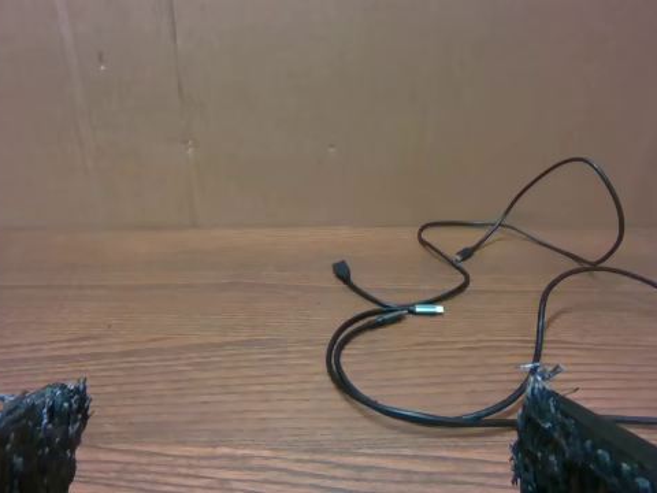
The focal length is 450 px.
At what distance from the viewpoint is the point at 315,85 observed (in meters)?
0.553

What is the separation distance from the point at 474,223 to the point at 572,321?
0.225m

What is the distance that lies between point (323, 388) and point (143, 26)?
1.543 ft

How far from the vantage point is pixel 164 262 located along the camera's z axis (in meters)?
0.534

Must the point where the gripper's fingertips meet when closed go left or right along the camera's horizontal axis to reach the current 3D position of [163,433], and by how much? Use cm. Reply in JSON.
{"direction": "left", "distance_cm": 11.1}

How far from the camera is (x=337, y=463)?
0.944ft

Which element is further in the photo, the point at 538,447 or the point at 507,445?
the point at 507,445

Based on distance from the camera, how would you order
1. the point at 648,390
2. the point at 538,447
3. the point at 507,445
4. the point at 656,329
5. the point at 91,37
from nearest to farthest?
1. the point at 538,447
2. the point at 507,445
3. the point at 648,390
4. the point at 656,329
5. the point at 91,37

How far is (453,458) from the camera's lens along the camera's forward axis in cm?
29.3

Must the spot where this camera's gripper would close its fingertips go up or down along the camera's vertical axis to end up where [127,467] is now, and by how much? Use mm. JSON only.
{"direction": "down", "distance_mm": 110}

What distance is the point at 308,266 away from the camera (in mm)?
527

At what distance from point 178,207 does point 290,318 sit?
0.287m

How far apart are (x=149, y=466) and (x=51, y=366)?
0.151 meters

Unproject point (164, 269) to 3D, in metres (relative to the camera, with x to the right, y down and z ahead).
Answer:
(-0.195, 0.027, 0.519)

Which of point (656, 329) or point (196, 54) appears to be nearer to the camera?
point (656, 329)

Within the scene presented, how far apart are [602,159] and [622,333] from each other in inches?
10.97

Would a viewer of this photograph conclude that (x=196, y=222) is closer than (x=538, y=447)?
No

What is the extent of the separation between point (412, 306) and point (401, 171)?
224mm

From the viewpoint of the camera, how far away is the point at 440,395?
1.129ft

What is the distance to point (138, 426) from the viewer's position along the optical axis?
1.019 ft

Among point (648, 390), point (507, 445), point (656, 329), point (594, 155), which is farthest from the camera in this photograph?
point (594, 155)

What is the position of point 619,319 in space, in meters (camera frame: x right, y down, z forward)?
(0.276, 0.070, 0.434)

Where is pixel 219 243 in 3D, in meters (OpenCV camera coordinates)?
(-0.146, -0.005, 0.586)

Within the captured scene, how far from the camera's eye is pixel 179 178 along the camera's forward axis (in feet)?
1.978

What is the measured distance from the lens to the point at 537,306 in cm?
45.5

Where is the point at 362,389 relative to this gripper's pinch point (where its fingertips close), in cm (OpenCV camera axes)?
(3.1, 7.7, 25.2)

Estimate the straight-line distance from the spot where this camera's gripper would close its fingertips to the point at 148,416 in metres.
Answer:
0.274
